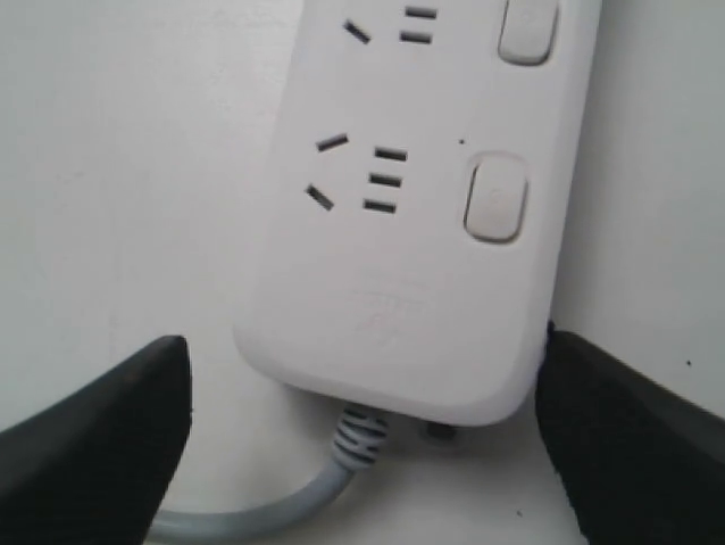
How far is the spot at <515, 133> to the spot at <575, 196>? I need it in cm. Digits only.
4.4

From where this photo was taken, how far away is the spot at <515, 133>? I need it in cm. Digits only.
11.6

From where this photo was taken, how far away is the spot at <221, 116>? I need it in cm. Digits only.
16.5

distance from the spot at <68, 73> to the spot at <513, 207>? I need it in cm. Digits only.
14.2

How far away from the viewer does the spot at <627, 54> sit? I need it in cm. Digits only.
15.5

The spot at <513, 207>: less than 20 cm from camera? Write 1 for yes and 0 for no.
1

